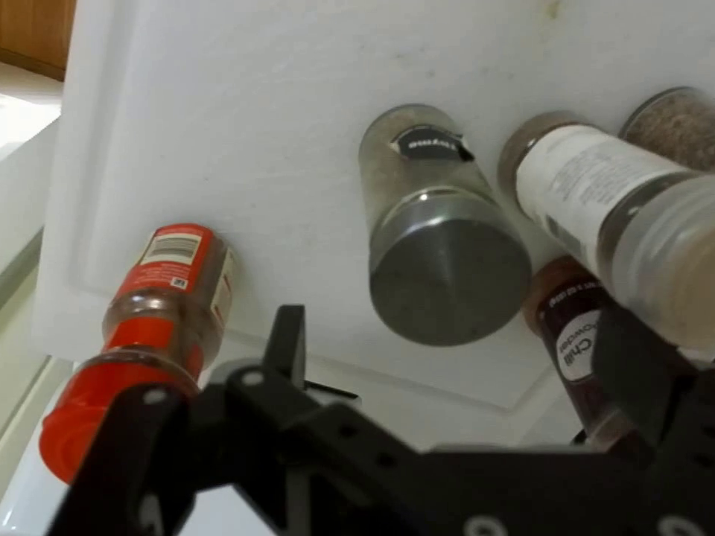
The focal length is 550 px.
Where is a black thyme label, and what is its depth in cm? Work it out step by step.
Position in the image: (430, 143)
Edges: (392, 140), (464, 144)
Apparent size = √((464 - 392)² + (144 - 140)²) = 72 px
Real size ≈ 2.4 cm
Depth = focal length × real size / apparent size = 550 × 2.4 / 72 = 18.3 cm
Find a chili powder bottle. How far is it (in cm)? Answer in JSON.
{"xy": [567, 335], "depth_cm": 23.1}
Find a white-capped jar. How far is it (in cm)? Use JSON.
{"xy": [714, 261], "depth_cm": 13.8}
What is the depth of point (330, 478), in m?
0.085
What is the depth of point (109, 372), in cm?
16.6
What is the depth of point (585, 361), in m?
0.217
